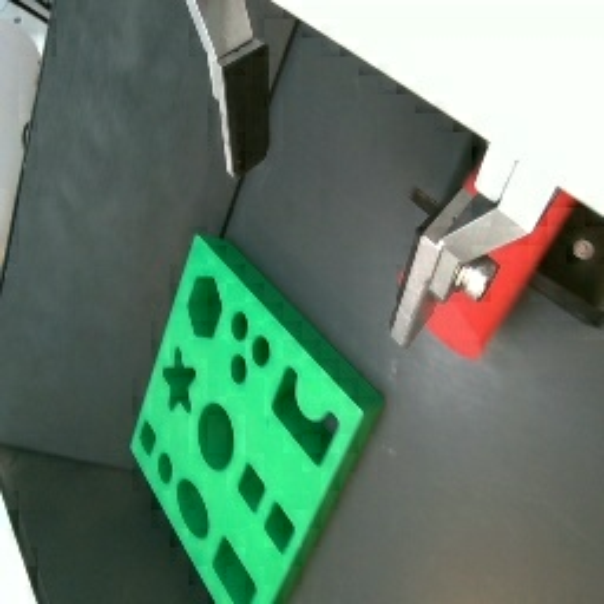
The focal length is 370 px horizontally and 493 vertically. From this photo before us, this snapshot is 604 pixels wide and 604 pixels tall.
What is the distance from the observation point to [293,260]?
38.8 cm

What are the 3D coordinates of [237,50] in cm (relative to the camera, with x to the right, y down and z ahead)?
(-2.1, -6.8, 13.1)

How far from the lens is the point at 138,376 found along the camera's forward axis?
0.479 meters

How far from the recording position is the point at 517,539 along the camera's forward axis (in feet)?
0.901

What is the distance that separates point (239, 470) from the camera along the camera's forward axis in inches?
14.27

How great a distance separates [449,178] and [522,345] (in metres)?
0.114

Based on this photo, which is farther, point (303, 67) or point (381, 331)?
point (303, 67)

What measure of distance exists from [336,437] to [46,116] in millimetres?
369

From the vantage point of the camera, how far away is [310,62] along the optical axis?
378 millimetres

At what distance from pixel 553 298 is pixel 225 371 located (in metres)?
0.278

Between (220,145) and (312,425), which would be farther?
(220,145)

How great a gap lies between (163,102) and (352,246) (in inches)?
8.89

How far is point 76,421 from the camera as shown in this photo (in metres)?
0.483

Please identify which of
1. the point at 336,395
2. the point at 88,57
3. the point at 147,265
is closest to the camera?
the point at 336,395

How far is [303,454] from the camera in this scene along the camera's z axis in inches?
12.66

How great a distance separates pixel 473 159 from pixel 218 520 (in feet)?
1.132

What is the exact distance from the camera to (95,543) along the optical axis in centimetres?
44.4

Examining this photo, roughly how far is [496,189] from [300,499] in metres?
0.279

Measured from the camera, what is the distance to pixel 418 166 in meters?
0.317

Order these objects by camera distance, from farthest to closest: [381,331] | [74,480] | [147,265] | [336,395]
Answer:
[74,480], [147,265], [381,331], [336,395]

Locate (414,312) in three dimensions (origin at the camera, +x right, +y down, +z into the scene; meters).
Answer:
(0.037, 0.002, 0.116)

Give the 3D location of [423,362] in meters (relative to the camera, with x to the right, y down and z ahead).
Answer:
(0.109, 0.037, 0.314)

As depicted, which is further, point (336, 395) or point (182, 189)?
point (182, 189)
